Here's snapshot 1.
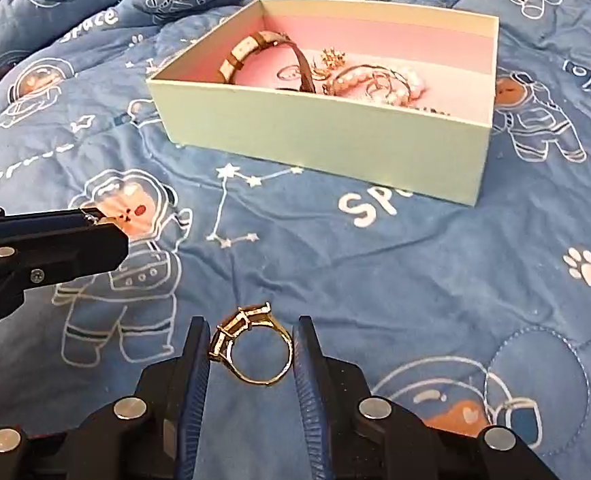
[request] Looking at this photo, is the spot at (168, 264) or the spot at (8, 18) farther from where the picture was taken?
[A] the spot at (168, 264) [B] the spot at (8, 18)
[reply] B
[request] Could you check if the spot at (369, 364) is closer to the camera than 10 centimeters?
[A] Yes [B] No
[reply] B
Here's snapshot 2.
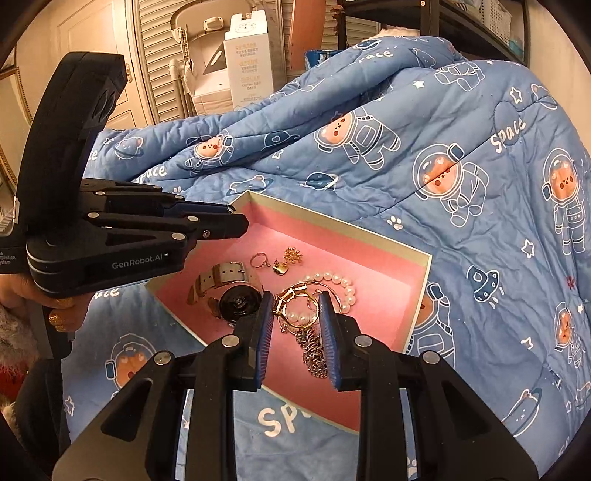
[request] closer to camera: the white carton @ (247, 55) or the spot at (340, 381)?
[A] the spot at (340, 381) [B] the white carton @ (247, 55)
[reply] A
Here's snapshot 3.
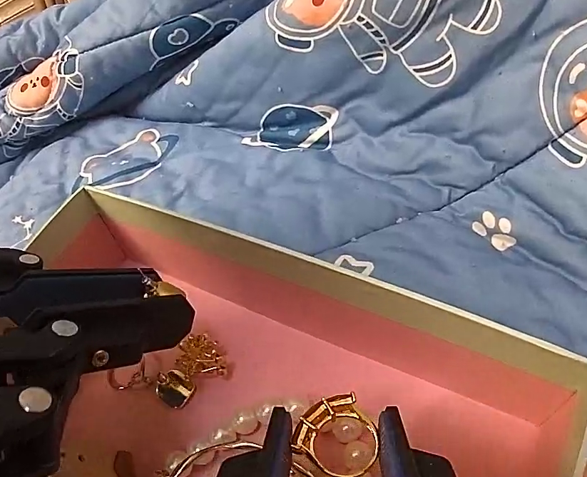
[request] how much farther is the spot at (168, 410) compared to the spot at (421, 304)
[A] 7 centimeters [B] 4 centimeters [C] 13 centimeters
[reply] B
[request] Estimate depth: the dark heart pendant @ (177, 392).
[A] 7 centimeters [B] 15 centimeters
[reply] B
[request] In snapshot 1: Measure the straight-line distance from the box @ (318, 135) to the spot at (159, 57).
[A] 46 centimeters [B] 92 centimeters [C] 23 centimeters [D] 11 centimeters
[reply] C
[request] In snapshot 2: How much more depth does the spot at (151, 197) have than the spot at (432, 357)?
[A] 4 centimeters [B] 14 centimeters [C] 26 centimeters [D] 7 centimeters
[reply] D
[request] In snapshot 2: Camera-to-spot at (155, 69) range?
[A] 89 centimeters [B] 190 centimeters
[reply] A
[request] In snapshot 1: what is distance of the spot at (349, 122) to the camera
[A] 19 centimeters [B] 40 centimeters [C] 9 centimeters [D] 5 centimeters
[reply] A
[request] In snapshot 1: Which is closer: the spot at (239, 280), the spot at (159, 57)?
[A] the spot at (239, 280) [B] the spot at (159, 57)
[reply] A
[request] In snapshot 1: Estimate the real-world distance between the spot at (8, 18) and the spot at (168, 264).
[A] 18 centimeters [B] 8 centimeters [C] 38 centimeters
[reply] C
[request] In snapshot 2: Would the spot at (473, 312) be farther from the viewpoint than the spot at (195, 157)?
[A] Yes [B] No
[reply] B
